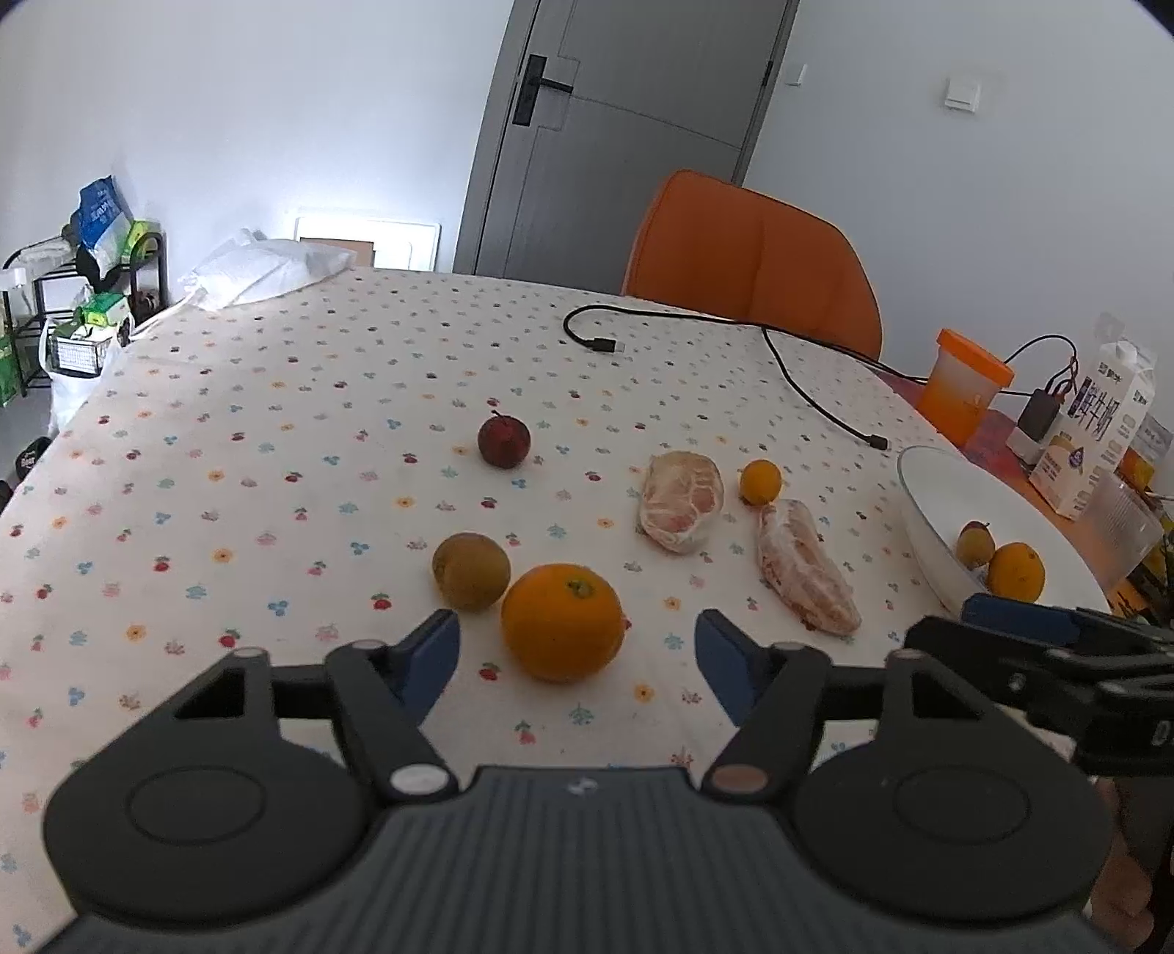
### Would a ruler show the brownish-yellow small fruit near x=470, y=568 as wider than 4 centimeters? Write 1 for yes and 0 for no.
0

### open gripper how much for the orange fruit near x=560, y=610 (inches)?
1.5 inches.

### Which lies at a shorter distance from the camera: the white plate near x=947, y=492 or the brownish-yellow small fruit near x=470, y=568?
The brownish-yellow small fruit.

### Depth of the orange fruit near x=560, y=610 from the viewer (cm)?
15.9 centimeters.

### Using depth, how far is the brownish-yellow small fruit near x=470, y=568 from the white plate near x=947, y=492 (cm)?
34.3 centimeters.

